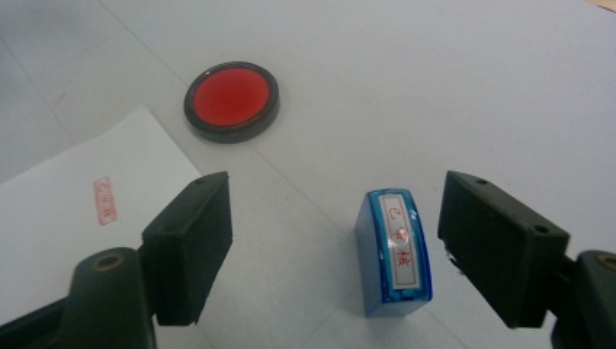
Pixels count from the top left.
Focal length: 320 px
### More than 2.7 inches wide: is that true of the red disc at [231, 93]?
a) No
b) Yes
a

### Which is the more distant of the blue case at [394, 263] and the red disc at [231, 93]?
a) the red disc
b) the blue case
a

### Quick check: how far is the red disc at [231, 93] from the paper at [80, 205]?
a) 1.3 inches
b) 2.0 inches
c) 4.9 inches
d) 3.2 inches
c

